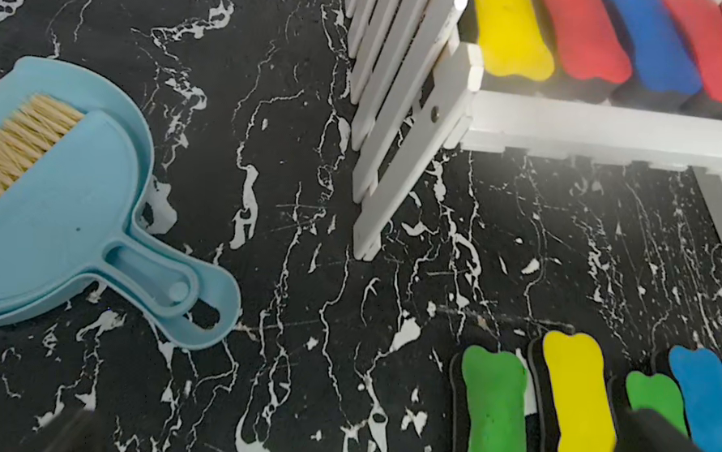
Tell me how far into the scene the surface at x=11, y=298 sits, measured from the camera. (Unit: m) 0.269
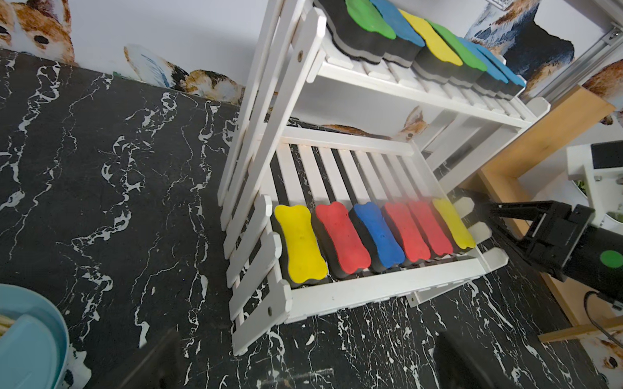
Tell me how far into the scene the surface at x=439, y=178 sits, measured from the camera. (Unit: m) 0.416
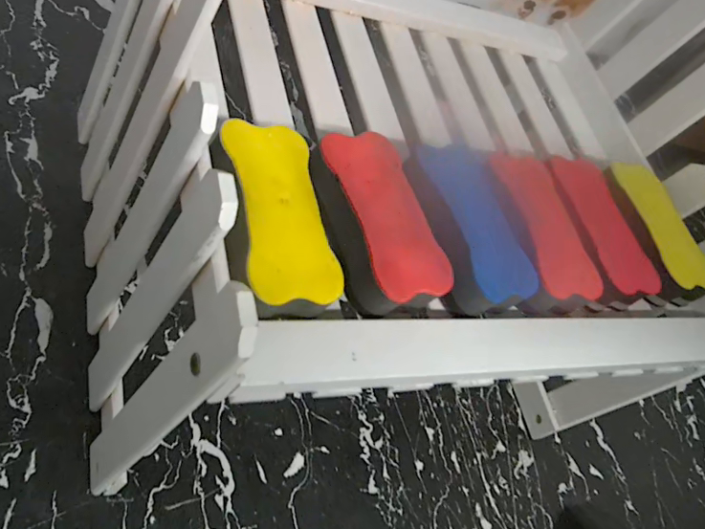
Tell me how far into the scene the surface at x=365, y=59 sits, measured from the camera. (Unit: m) 0.321
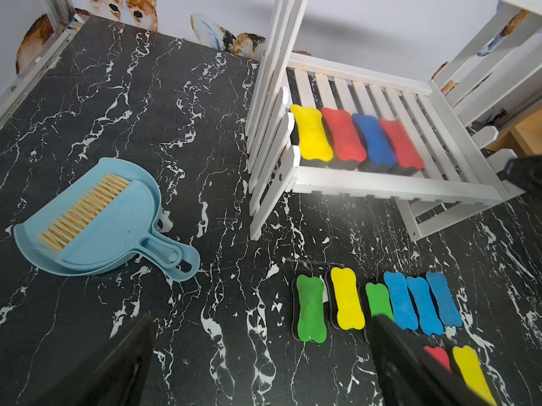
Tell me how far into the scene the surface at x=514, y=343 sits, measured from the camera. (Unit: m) 0.365
